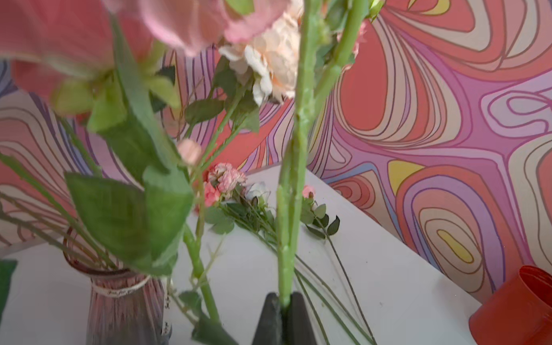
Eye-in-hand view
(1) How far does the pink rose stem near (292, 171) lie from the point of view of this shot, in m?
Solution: 0.083 metres from the camera.
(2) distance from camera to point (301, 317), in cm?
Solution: It's about 7.9 centimetres away.
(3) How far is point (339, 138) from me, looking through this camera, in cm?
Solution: Point (339, 138) sits about 85.2 centimetres away.
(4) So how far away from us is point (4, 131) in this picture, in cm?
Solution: Approximately 42.0 centimetres.
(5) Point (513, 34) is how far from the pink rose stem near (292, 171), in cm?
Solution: I'd say 66.8 centimetres.
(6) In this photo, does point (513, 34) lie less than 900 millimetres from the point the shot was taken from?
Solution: yes
